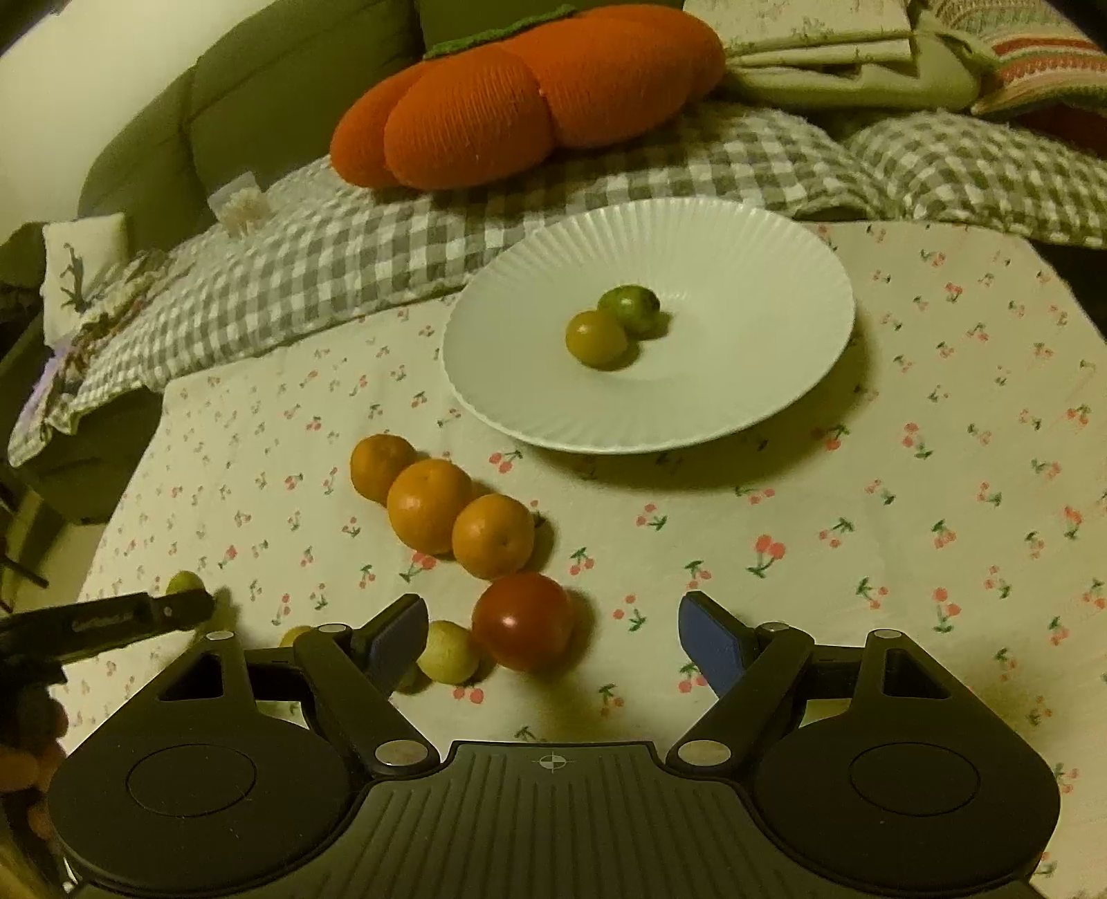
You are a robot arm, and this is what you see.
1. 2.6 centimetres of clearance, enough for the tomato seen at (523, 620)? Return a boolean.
False
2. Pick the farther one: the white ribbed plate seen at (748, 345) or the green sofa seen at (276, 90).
the green sofa
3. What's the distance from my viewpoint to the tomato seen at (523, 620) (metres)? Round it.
The depth is 0.18 metres.
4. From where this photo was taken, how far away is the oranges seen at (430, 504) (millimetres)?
It's about 217 millimetres away.
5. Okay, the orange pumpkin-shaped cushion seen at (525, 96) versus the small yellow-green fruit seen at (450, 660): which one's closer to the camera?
The small yellow-green fruit is in front.
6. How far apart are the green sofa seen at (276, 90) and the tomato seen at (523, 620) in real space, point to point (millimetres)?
I get 1049 millimetres.
